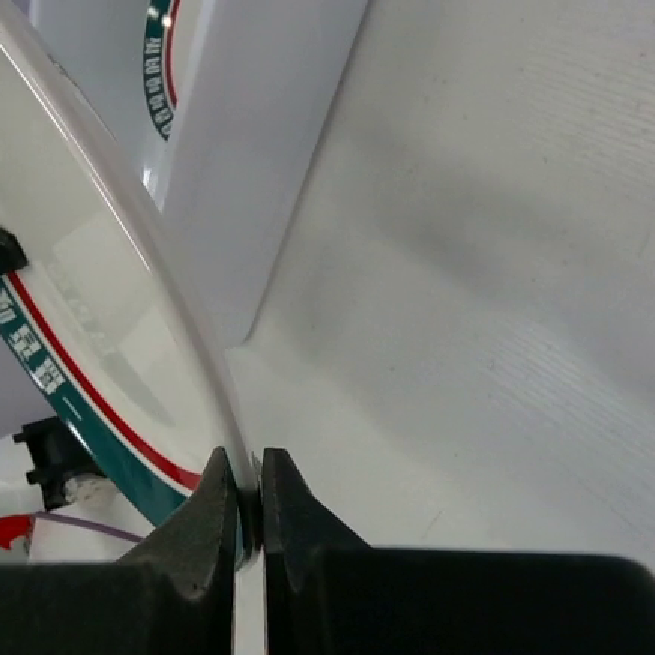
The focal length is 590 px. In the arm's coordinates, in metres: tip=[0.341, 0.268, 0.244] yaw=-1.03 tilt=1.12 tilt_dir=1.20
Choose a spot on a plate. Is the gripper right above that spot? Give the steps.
Plate: pixel (68, 269)
Going straight down, the gripper lands at: (627, 392)
Gap right in the picture ≈ -0.095 m
Gap up in the picture ≈ 0.055 m
Picture right, in the arm's axes = (cos(yaw), sin(yaw)) = (cos(-1.03), sin(-1.03)) = (0.515, -0.857)
Picture up, in the arm's axes = (-sin(yaw), cos(yaw)) = (0.857, 0.515)
Move = gap right · picture right + gap up · picture up = -0.095 · (0.515, -0.857) + 0.055 · (0.857, 0.515) = (-0.002, 0.110) m
New position = tip + move = (0.341, 0.268) + (-0.002, 0.110) = (0.339, 0.378) m
Distance to move = √((-0.002)² + 0.110²) = 0.110 m
Lined up (within 0.02 m)? 0.110 ≥ 0.02, so no
